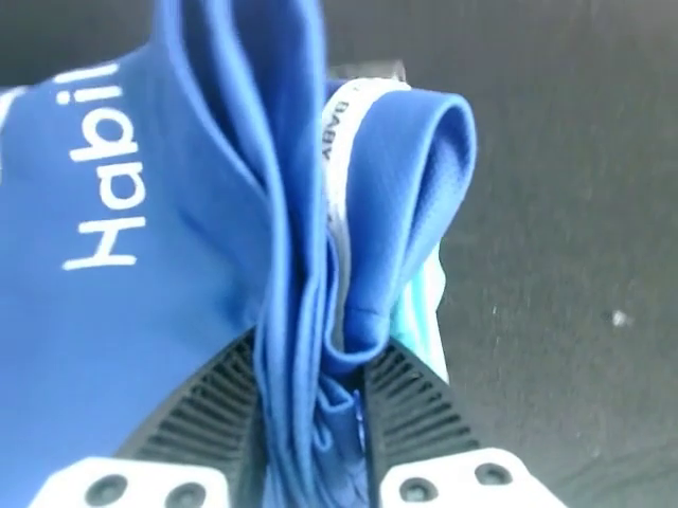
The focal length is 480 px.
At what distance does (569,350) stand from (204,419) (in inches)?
7.66

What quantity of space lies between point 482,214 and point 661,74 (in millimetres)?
140

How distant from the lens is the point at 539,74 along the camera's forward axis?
0.255 meters

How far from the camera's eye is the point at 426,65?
0.803 feet

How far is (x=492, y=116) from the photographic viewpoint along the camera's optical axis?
0.809 feet

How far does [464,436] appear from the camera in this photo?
0.089m

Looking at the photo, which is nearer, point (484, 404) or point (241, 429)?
point (241, 429)

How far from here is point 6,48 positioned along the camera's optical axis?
0.204 m

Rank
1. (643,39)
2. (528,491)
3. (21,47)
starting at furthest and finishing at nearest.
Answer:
(643,39) → (21,47) → (528,491)

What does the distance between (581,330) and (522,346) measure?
33mm

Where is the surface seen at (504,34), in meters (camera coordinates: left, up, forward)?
(-0.082, 0.117, 0.256)

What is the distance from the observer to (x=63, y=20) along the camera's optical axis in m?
0.211

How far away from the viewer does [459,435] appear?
9.0 centimetres

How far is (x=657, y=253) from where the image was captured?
25.2 cm

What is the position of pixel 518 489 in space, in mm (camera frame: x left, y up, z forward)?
(-26, -37, 76)

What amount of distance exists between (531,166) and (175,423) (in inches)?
8.42
